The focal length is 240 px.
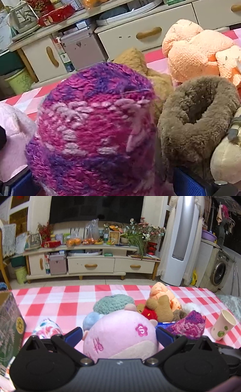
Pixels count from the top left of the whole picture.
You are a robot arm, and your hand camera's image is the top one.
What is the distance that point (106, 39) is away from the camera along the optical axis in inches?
49.52

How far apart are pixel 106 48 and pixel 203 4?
547mm

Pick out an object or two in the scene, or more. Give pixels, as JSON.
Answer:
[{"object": "brown fuzzy slipper", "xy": [200, 126]}, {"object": "magenta knitted hat", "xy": [98, 146]}]

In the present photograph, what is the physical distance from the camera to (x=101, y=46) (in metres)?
1.291

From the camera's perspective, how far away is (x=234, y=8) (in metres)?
1.054

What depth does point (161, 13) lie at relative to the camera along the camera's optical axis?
1.134m

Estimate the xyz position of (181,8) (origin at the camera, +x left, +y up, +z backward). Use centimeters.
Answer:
(-29.3, 43.1, -110.7)

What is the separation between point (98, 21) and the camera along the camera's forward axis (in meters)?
1.271

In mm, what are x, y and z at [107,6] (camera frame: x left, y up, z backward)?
(63, 469, -1201)

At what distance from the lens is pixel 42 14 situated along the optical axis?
140.6cm

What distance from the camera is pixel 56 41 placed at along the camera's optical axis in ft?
4.391

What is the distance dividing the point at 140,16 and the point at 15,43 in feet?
2.617

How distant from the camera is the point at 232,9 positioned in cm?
106.2
